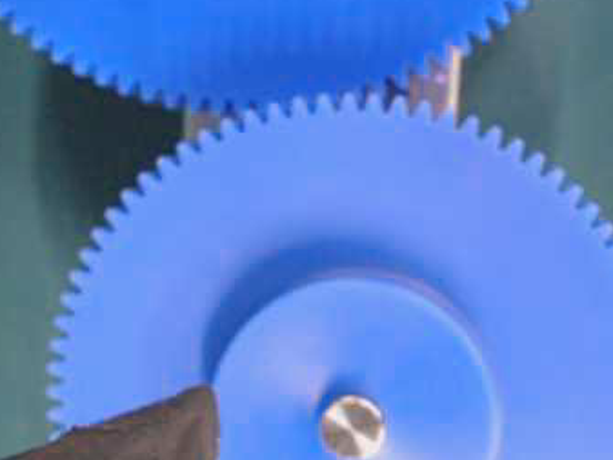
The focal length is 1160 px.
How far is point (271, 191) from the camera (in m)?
0.19
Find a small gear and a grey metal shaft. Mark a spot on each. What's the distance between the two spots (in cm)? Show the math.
Small gear: pixel (357, 386), depth ≈ 19.1 cm
Grey metal shaft: pixel (353, 426), depth ≈ 19.0 cm
Offset across the image ≈ 0.7 cm
Depth offset = 19.1 - 19.0 = 0.1 cm
Distance = sqrt(offset across the image^2 + depth offset^2) = sqrt(0.7^2 + 0.1^2) = 0.7 cm
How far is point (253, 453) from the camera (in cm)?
19.4
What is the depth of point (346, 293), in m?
0.19
